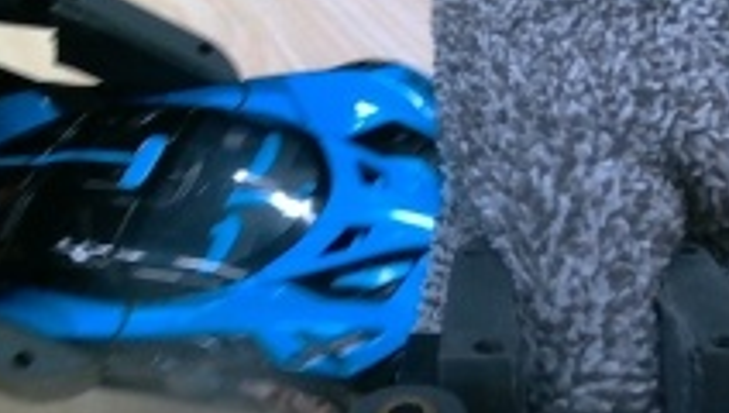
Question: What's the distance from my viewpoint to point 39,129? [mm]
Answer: 174 millimeters

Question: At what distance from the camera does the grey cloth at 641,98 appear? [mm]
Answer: 88 millimeters

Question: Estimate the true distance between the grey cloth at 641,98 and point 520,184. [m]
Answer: 0.018 meters

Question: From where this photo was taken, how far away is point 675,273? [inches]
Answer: 3.4 inches

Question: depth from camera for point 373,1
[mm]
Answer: 316 millimeters

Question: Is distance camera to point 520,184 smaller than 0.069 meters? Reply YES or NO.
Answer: NO

